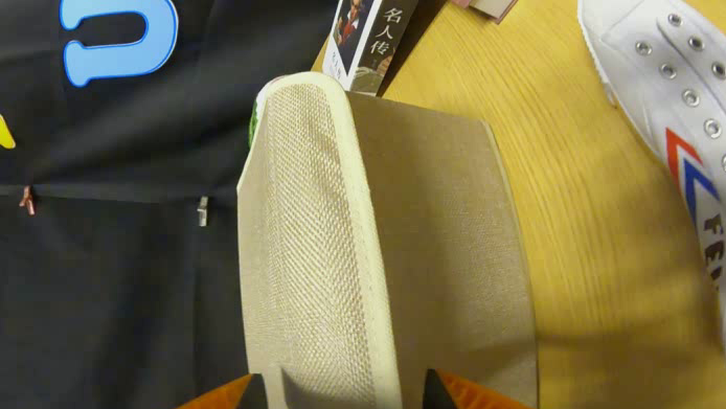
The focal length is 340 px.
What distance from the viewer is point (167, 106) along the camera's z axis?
0.852 metres

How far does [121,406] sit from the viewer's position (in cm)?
69.5

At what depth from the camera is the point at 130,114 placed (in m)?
0.833

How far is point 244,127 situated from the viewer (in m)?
0.998

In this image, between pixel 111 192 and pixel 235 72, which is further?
pixel 111 192

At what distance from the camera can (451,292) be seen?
183mm

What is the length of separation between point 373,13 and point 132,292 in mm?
1125

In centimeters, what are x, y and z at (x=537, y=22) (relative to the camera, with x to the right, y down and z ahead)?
(14.4, -17.7, 21.8)

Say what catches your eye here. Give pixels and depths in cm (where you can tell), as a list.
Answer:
- bench (586, 247): 18.9 cm
- storage box lid (320, 289)
- white shoe (711, 153)

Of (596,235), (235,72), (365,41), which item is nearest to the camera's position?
(596,235)

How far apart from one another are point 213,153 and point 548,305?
1.096 metres

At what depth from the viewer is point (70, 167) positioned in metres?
0.909

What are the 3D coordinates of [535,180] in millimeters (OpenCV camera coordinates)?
(128, -23, 234)

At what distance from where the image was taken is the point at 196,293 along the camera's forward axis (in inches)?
39.68

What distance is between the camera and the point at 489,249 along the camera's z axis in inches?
8.29

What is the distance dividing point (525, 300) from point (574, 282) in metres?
0.039

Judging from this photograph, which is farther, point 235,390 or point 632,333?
point 632,333

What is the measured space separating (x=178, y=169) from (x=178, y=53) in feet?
1.703
